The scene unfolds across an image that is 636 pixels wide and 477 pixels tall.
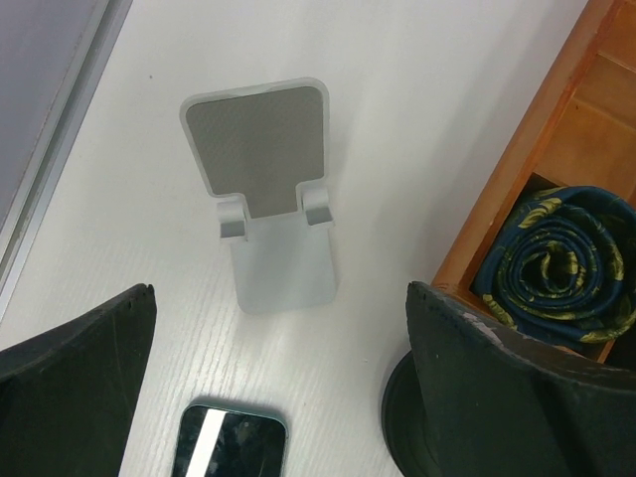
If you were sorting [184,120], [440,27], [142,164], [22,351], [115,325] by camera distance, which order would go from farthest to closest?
[440,27] > [142,164] > [184,120] > [115,325] > [22,351]

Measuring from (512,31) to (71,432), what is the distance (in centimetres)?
35.8

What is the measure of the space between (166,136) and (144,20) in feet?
0.300

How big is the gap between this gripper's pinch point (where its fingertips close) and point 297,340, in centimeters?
14.8

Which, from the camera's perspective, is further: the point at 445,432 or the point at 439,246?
the point at 439,246

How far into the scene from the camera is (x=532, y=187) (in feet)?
0.876

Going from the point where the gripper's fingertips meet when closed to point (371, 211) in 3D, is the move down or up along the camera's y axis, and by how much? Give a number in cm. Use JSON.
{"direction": "up", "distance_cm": 3.8}

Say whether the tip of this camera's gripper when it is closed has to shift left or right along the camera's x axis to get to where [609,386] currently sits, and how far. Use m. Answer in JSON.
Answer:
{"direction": "right", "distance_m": 0.057}

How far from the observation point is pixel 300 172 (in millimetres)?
225

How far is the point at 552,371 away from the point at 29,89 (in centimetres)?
37.6

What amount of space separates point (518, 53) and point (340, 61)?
0.419 feet

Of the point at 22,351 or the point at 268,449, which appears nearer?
the point at 22,351

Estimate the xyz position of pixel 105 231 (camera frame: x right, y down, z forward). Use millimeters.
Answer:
(-149, -5, 290)

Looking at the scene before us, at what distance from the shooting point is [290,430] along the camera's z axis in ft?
0.925

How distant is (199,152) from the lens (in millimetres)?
198

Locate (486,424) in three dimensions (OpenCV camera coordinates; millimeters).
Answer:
(35, 39, 93)

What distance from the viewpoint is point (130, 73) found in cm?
30.2

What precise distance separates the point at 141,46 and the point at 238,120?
0.176m

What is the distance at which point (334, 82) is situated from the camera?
0.309 m

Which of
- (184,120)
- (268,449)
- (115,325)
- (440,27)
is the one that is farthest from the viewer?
(440,27)

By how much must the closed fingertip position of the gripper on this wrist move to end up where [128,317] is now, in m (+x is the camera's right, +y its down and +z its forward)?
(-0.041, 0.003, -0.030)

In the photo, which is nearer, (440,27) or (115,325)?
(115,325)

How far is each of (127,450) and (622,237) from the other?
0.330 metres

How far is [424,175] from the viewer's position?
12.02 inches

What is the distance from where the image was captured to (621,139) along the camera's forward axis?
310 mm

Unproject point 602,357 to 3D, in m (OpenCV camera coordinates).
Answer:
(0.156, 0.066, 0.248)

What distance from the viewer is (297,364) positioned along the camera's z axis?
28.7cm
